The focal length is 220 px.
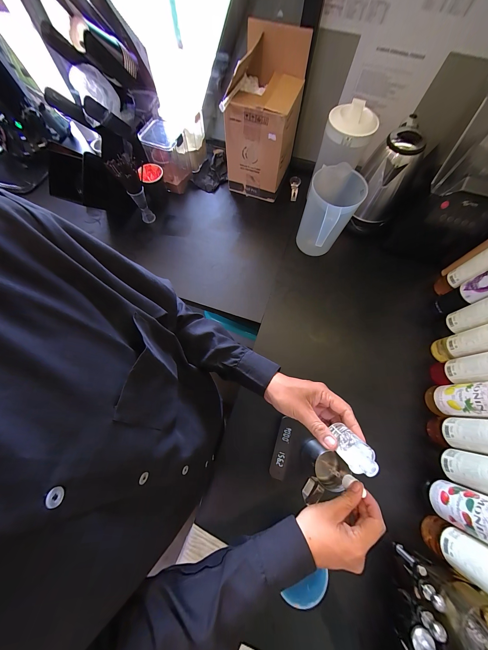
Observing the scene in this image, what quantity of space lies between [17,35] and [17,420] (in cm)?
122.5

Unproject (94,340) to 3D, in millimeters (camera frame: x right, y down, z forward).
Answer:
(-132, 13, 195)

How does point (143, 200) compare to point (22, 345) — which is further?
point (143, 200)

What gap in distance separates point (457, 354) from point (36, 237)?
30.61 inches

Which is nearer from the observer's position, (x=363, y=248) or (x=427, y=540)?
(x=427, y=540)

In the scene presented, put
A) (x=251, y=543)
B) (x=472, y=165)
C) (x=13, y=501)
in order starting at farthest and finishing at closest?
(x=472, y=165) → (x=251, y=543) → (x=13, y=501)

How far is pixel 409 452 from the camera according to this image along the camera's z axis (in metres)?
0.57

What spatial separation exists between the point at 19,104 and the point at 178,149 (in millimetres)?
509

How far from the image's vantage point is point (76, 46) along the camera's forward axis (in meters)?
0.47

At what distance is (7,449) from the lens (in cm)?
12.5

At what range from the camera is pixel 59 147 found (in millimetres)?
536

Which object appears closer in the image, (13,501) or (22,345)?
(13,501)

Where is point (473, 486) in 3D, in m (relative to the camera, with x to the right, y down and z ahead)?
(0.422, 0.298, 0.405)

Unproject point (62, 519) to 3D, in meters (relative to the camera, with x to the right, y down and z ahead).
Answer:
(-0.123, 0.132, 0.149)

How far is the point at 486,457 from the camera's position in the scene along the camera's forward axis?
1.318ft

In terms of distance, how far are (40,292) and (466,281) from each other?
0.83 meters

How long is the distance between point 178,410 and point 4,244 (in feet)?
0.84

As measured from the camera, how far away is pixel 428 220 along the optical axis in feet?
1.99

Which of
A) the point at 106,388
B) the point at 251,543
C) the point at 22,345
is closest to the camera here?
the point at 22,345

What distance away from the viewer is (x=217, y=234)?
722 mm

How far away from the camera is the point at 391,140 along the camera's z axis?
55.1cm

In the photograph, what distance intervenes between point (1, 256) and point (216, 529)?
585 mm

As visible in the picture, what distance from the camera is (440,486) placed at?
454mm
